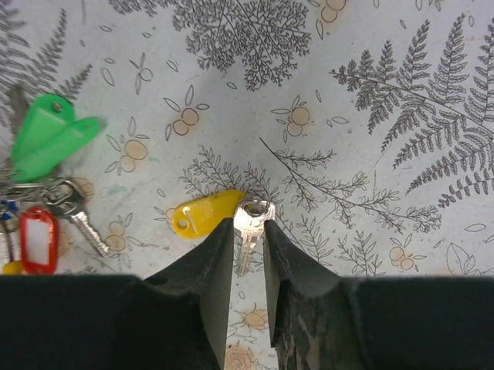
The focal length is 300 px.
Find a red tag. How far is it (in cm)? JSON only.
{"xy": [38, 225], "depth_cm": 18.2}
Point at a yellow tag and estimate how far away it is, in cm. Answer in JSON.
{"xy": [196, 217], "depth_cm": 17.8}
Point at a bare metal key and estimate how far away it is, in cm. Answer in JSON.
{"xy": [249, 220], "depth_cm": 17.6}
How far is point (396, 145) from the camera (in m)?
0.169
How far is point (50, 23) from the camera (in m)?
0.153
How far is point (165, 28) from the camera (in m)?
0.154
